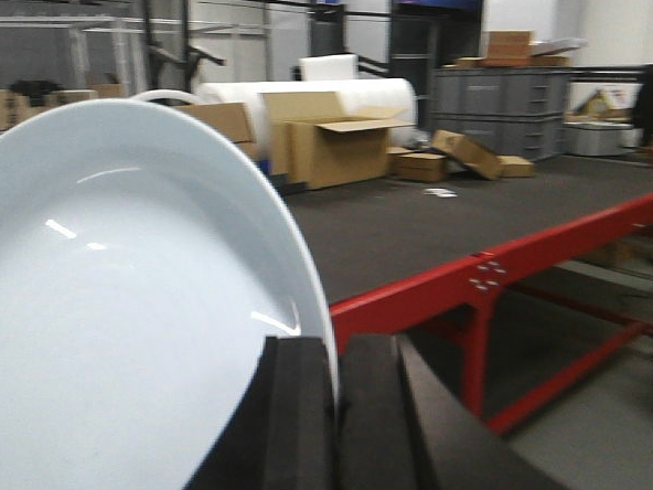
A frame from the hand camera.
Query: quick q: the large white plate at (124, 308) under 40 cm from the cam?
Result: Yes.
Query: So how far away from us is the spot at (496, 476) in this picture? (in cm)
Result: Approx. 7.2 cm.
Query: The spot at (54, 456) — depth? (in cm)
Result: Approx. 17.6 cm.
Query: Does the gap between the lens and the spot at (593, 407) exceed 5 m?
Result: No.
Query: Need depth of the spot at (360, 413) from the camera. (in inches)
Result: Approx. 3.7 in.
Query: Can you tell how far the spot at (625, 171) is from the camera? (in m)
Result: Approx. 2.111 m.
